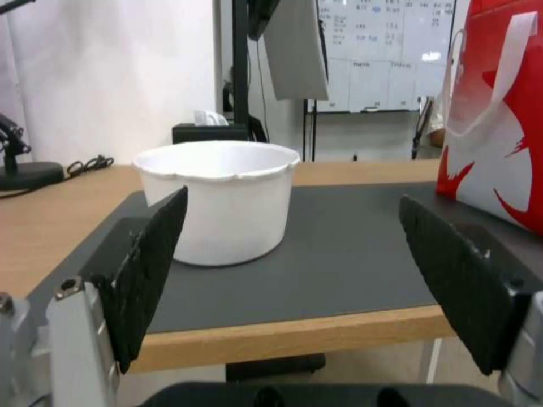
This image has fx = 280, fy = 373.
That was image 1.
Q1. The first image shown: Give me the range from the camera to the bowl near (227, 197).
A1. ~31.4 centimetres

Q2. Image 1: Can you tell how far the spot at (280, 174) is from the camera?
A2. ~34.6 centimetres

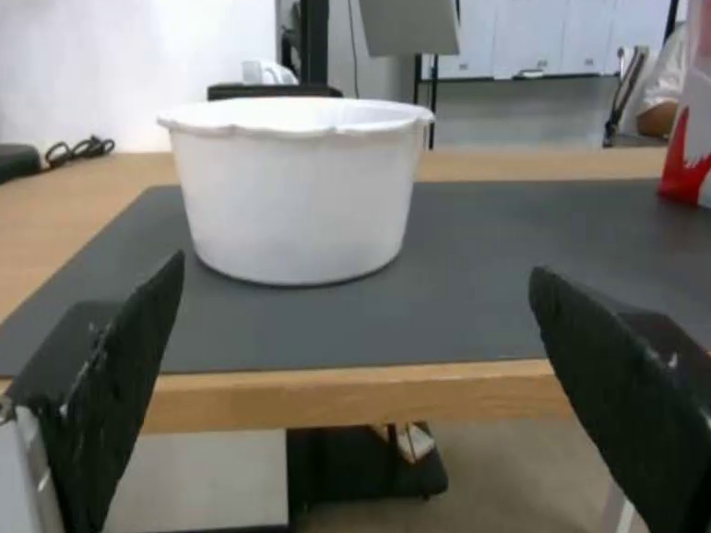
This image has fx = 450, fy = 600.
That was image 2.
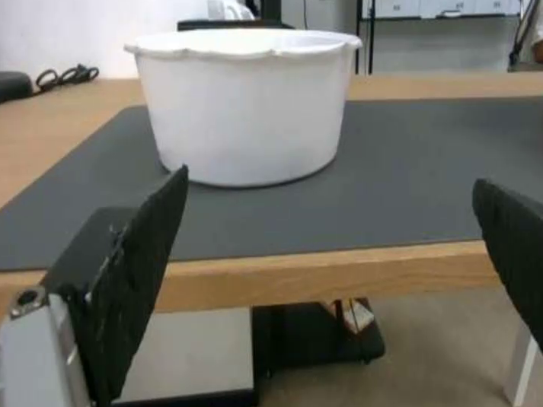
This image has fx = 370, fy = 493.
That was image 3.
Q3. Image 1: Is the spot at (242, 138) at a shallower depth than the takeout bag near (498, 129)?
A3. no

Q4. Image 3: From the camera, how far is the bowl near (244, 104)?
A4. ~30.3 centimetres

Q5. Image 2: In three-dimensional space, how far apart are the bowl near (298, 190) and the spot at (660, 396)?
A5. ~25.3 centimetres

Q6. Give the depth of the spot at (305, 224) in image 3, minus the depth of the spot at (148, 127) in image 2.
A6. -53.3 centimetres

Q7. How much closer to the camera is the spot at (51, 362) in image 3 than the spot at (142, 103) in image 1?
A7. 74.9 centimetres

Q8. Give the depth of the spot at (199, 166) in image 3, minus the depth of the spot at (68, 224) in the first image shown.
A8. -12.3 centimetres

